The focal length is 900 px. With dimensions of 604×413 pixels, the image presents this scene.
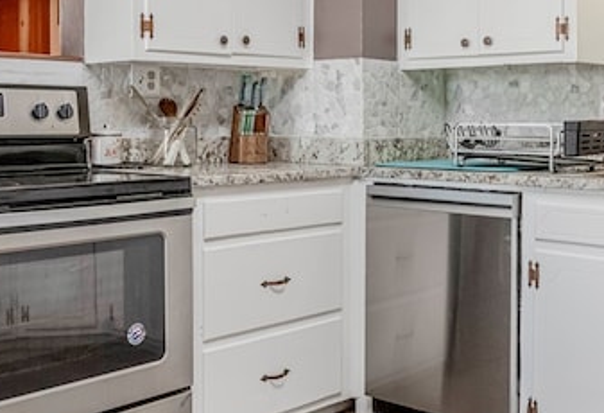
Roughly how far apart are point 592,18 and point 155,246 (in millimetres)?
1710

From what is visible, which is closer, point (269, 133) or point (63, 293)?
point (63, 293)

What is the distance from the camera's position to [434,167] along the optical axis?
3.15 m

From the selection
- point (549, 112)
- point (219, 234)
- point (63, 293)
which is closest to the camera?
point (63, 293)

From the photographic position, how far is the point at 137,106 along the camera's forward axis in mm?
3431

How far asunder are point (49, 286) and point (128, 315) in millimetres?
264

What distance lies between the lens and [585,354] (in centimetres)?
272

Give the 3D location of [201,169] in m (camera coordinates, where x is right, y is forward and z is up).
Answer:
(-0.34, 3.19, 0.13)

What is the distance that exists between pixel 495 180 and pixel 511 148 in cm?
48

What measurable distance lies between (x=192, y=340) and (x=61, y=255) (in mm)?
551

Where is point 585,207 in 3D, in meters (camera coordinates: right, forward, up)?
(0.86, 2.68, 0.00)

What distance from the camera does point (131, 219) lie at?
8.59 ft

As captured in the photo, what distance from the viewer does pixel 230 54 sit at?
3341 mm

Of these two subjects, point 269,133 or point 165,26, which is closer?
point 165,26

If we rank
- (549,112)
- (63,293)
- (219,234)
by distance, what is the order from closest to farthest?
(63,293) → (219,234) → (549,112)

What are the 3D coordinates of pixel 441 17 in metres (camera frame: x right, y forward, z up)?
(0.54, 3.45, 0.74)

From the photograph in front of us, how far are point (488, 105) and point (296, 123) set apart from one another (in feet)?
2.62

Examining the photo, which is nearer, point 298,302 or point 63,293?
point 63,293

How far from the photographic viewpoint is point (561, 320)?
9.08 feet

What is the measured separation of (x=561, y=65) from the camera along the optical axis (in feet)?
11.1

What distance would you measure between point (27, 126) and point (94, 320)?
74 cm

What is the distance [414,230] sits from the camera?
3.13 meters

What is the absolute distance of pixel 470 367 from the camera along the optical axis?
299 cm
